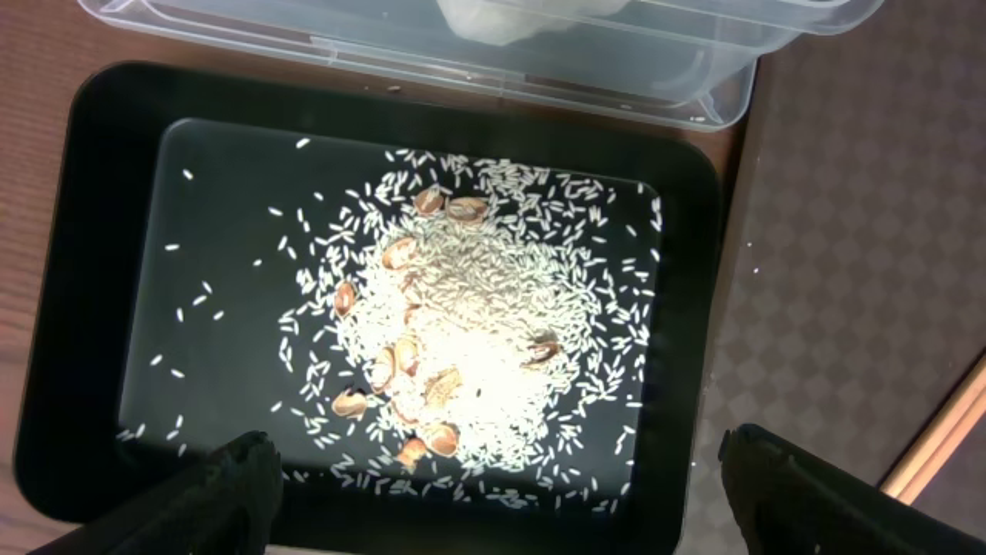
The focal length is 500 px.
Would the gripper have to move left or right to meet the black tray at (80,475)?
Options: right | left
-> left
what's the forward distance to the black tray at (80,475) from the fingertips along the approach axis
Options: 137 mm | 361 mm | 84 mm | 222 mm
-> 84 mm
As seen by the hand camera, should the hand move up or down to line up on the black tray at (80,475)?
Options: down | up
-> down
